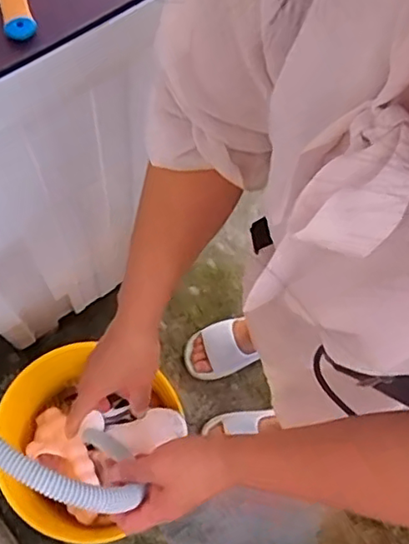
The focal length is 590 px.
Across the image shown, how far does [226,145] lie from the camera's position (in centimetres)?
43.5

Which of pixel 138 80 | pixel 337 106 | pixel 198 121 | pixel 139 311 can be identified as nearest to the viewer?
pixel 337 106

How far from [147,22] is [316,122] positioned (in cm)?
31.4

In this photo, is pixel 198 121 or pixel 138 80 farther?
pixel 138 80

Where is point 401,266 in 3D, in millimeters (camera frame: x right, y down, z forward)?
(95, -3, 301)

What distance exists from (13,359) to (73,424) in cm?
76.9

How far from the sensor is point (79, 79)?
1.854 ft

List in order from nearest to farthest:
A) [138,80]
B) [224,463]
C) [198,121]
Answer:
[198,121] → [224,463] → [138,80]

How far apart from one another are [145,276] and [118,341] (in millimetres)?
82

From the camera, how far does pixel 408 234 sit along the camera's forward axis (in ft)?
0.941

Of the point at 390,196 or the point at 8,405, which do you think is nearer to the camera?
the point at 390,196

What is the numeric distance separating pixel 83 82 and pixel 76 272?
0.518 meters

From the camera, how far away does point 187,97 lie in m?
0.422

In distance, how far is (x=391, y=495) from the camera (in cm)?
43.0

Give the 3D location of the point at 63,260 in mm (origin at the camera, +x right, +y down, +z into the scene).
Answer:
(-232, -20, 953)

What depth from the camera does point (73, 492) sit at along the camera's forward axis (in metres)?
0.462

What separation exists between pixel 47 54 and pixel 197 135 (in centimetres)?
17.6

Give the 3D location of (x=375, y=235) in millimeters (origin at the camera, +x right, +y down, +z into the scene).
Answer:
(78, -17, 284)

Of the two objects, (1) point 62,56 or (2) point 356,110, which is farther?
(1) point 62,56

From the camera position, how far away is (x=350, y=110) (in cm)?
29.4

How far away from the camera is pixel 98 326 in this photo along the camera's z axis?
133.4 cm

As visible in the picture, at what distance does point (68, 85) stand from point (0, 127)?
0.256ft

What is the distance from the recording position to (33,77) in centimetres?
51.5
